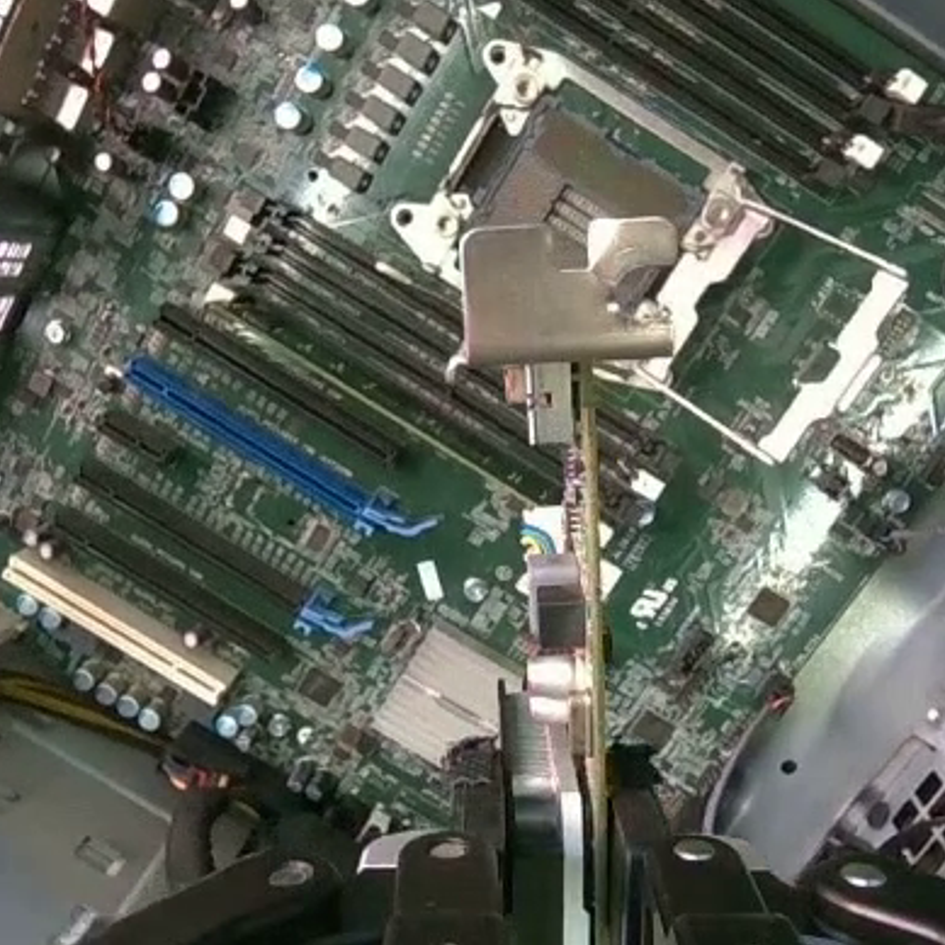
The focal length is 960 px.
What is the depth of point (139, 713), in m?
0.342
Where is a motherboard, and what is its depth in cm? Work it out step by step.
Pixel: (258, 499)
Endpoints: (91, 105), (850, 600)
Size in pixels = sqrt((850 - 91)**2 + (600 - 105)**2) = 906 px
Physical size ~ 29.1 cm
Depth = focal length * physical size / size in pixels = 960 * 29.1 / 906 = 30.8 cm
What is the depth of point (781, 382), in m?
0.305
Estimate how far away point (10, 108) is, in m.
0.282
